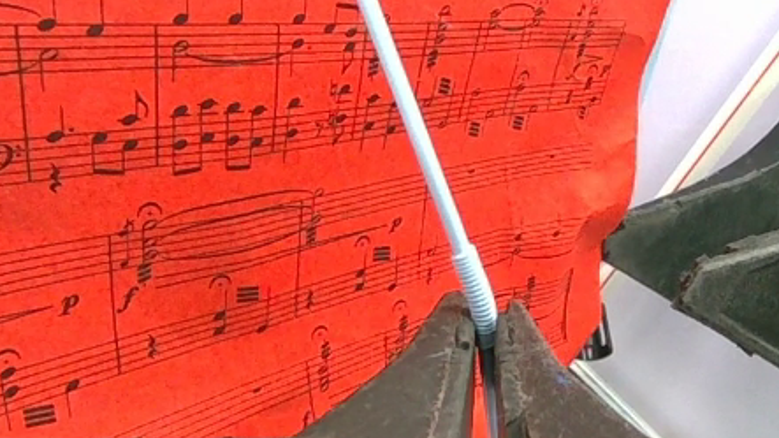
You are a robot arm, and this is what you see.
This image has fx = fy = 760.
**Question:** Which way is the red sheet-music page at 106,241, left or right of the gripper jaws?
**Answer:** left

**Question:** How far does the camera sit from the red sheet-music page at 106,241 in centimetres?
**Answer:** 11.5

